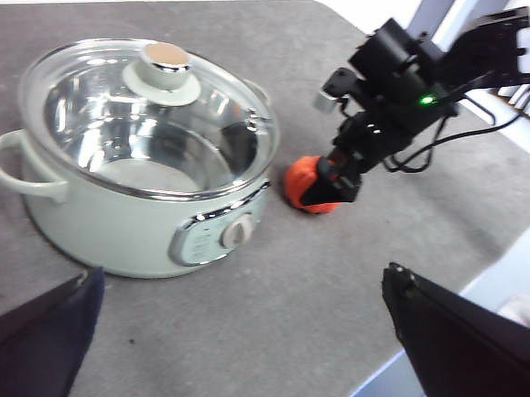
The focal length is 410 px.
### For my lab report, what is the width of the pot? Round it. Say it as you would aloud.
twenty-four centimetres

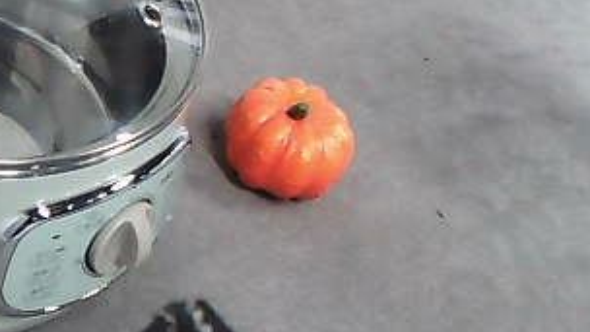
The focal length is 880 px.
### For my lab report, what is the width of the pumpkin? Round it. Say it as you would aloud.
eight centimetres

